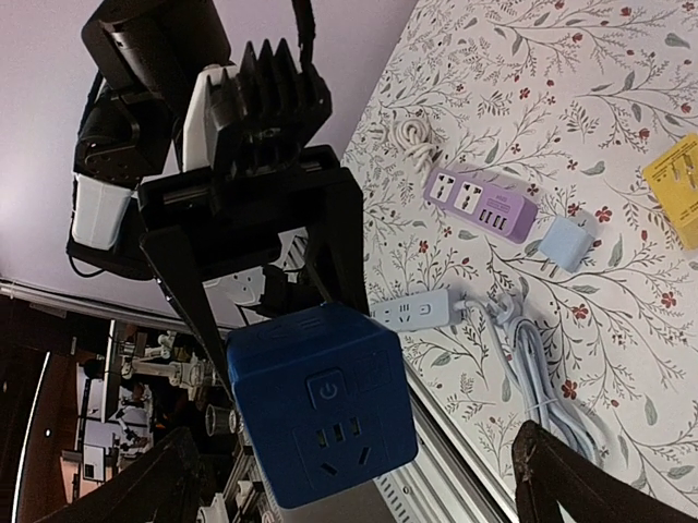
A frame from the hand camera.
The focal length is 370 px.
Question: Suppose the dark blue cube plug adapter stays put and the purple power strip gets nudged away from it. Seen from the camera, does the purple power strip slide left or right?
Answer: right

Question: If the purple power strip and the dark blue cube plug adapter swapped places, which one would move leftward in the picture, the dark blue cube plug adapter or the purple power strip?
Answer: the purple power strip

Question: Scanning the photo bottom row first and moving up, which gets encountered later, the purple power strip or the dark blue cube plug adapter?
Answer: the purple power strip

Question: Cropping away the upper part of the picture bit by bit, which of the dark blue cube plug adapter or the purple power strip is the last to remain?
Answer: the dark blue cube plug adapter

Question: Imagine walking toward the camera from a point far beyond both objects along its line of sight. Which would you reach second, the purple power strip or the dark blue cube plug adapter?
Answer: the dark blue cube plug adapter

